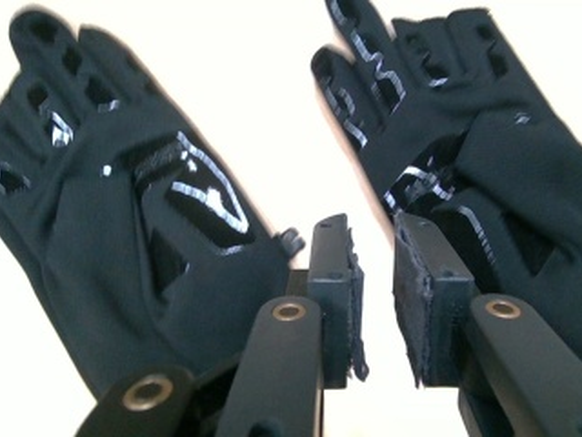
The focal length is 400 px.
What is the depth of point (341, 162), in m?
0.19
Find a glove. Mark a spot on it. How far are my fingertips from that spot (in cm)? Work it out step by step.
Where the fingertips would meet: at (368, 241), depth ~ 11.2 cm
Glove: at (100, 186), depth ~ 17.4 cm
Ahead = object depth - fingertip depth = 17.4 - 11.2 = 6.2 cm
Right of the fingertips ~ -11.3 cm
Down from the fingertips ~ -2.0 cm
Straight-line distance = sqrt(ahead**2 + right**2 + down**2) = sqrt(6.2**2 + (-11.3)**2 + (-2.0)**2) = 13.0 cm
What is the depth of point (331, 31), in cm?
20.4
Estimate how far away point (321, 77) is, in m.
0.19
